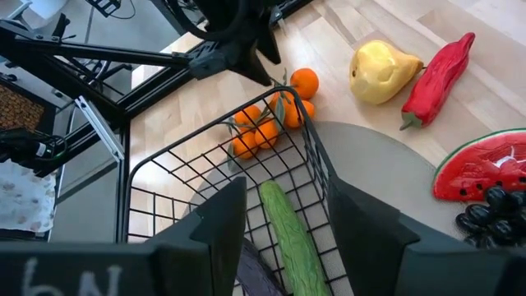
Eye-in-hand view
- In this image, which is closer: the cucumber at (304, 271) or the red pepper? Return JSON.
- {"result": "cucumber"}
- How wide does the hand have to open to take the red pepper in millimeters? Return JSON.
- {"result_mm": 36}
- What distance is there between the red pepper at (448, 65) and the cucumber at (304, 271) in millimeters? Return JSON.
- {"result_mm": 297}
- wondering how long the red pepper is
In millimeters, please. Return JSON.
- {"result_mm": 139}
